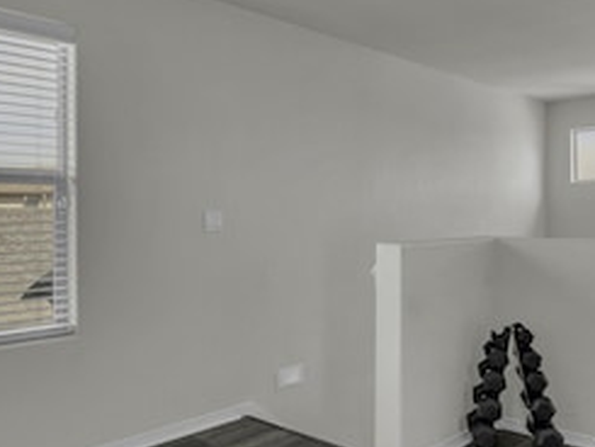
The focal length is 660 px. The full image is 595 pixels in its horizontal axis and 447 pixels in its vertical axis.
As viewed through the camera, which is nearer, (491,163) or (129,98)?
(129,98)

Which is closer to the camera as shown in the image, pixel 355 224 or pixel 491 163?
pixel 355 224

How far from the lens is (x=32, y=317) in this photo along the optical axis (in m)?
3.33

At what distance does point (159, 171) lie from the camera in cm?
379

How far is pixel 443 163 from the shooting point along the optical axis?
6248 mm

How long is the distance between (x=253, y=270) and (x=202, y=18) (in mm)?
1627

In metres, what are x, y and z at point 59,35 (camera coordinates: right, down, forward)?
(-1.20, -0.96, 3.36)

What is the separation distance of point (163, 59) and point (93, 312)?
1.48 metres

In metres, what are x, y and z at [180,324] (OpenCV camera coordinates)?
(-0.68, 0.59, 3.89)

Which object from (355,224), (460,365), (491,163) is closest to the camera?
(460,365)

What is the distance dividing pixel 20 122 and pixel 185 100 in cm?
98

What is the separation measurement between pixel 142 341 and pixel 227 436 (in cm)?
76

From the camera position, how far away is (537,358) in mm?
3487

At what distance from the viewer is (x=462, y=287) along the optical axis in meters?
3.61

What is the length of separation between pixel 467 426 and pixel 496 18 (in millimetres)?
2753

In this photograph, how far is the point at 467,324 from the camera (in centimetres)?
365

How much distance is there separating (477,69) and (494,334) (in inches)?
125

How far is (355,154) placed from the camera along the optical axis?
5.24m

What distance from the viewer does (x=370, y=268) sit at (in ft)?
17.4

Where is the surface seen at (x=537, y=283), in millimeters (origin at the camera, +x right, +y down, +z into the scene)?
(1394, 341, 3747)

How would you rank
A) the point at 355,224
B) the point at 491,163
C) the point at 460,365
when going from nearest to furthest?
the point at 460,365 < the point at 355,224 < the point at 491,163

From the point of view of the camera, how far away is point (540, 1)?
4144 mm

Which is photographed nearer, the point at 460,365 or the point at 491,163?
the point at 460,365
